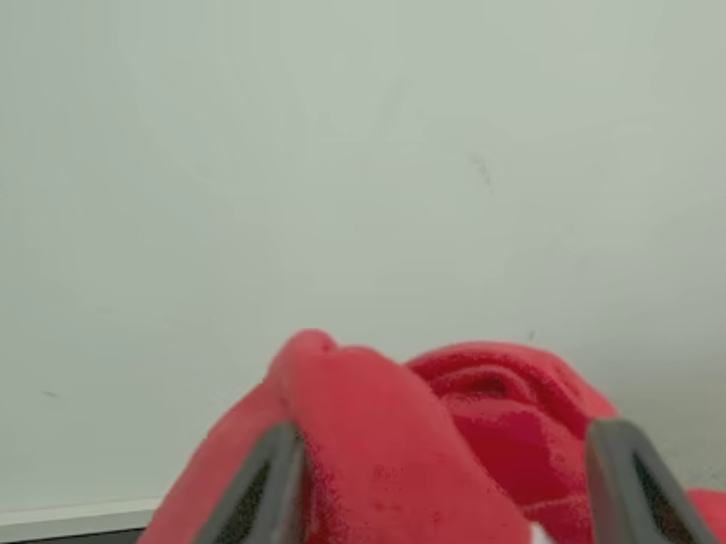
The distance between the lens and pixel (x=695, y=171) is 35.3 in.
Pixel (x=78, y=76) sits 24.3 in from the camera.
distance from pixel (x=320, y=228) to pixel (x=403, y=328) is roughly 5.7 in
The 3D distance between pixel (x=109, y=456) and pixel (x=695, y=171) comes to 25.9 in.
